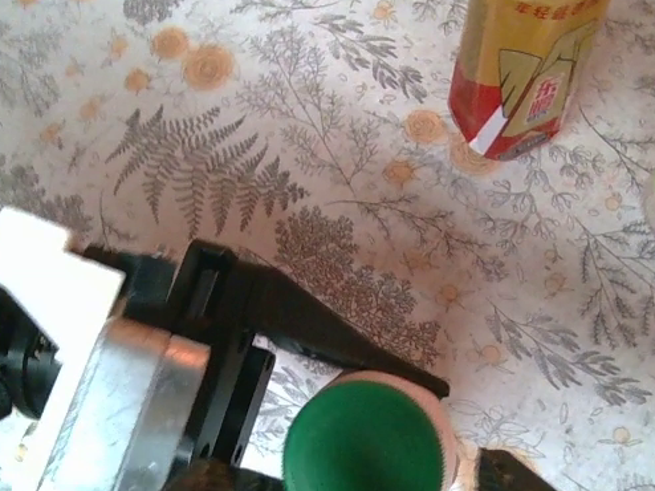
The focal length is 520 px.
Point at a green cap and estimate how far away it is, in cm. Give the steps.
Location: (362, 463)
Edge pixels: (283, 464), (442, 464)
Size in pixels = 442 - 283 = 159 px
True size ≈ 3.8 cm
Distance from the camera = focal length · true size / size in pixels = 520 · 3.8 / 159 = 12.4 cm
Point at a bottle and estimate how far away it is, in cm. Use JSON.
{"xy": [528, 36], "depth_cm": 24.4}
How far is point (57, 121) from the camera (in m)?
0.399
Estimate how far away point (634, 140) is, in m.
0.348
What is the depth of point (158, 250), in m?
0.365
